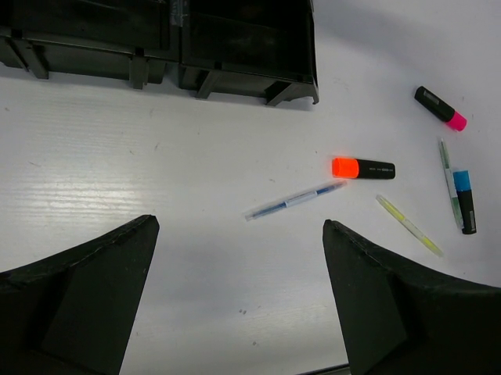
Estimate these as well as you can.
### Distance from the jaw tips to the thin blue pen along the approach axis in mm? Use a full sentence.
In the pointing direction, the distance still to close between the jaws and the thin blue pen is 159 mm.

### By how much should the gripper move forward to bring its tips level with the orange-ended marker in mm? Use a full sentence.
Along the gripper's pointing direction, the orange-ended marker lies ahead of the fingertips by 210 mm.

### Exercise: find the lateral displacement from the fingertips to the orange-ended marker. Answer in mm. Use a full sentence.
Lining my fingers up with the orange-ended marker takes a sideways move of 158 mm to the right.

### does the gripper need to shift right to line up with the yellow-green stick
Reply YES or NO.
YES

